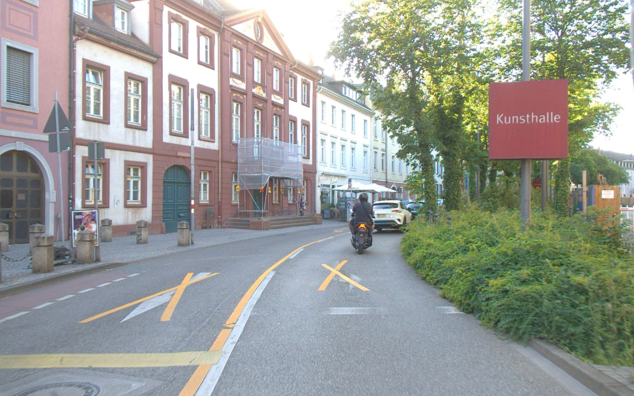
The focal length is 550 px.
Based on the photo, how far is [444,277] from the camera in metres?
9.45

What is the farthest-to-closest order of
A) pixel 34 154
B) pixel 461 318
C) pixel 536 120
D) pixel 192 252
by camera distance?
pixel 34 154, pixel 192 252, pixel 536 120, pixel 461 318

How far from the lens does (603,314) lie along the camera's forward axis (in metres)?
5.51

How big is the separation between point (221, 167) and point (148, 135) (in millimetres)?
6076

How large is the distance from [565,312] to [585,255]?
235 centimetres

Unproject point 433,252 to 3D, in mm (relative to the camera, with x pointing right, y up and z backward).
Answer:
(2199, -974, -10422)

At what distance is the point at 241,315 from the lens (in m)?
7.32

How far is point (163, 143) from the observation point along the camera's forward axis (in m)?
26.5

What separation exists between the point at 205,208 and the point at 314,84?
1757cm

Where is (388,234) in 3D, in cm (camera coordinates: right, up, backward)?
(329, -157, -2527)

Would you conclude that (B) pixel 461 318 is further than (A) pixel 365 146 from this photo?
No

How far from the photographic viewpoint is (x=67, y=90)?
69.2 feet

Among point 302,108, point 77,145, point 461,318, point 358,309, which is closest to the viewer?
point 461,318

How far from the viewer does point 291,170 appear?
1379 inches

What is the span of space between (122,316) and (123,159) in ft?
58.1

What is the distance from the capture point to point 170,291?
9507mm

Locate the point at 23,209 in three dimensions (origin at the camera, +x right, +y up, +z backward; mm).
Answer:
(-10319, -371, -19616)

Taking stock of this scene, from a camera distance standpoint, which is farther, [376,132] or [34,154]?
[376,132]

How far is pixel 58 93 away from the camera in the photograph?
20.7 meters

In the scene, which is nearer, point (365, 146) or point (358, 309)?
point (358, 309)

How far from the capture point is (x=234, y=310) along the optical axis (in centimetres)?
771

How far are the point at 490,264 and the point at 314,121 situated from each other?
37.2 m

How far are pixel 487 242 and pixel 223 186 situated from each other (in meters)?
23.4
